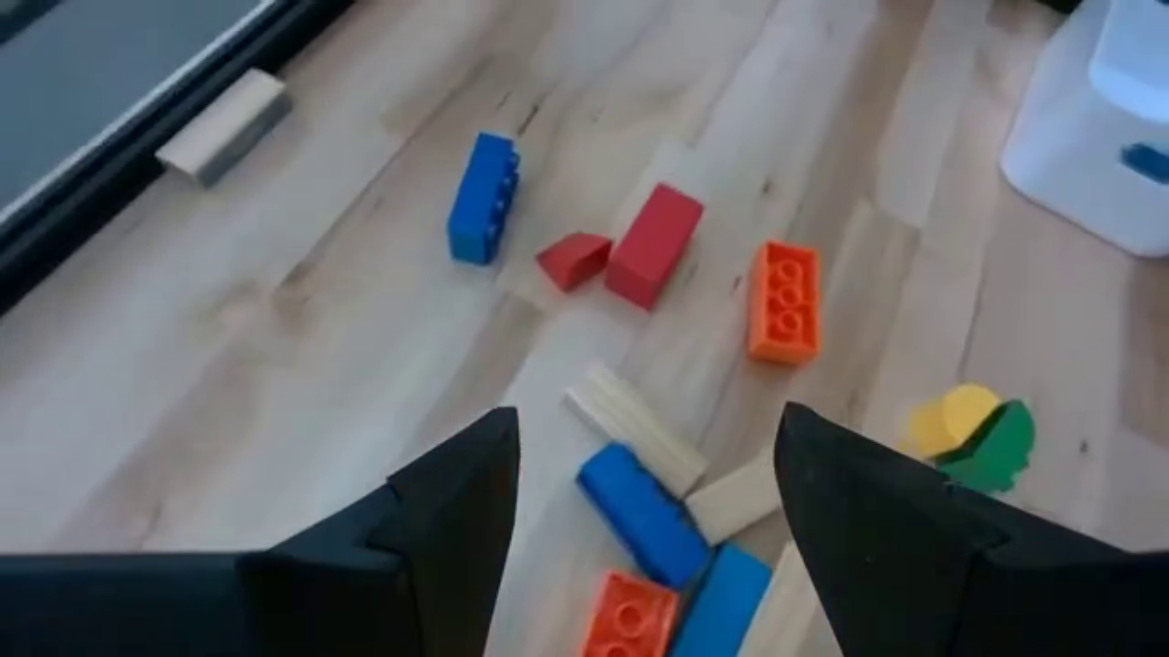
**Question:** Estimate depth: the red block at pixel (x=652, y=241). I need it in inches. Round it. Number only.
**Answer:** 12

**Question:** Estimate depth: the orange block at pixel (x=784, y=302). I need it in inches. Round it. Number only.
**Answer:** 13

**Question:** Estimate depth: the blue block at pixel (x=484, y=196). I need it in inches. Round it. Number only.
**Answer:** 12

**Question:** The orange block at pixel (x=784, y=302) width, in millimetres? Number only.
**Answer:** 37

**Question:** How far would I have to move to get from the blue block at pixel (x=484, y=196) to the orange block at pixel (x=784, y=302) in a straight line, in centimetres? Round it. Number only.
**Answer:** 17

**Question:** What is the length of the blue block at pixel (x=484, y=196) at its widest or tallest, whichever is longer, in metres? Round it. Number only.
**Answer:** 0.07

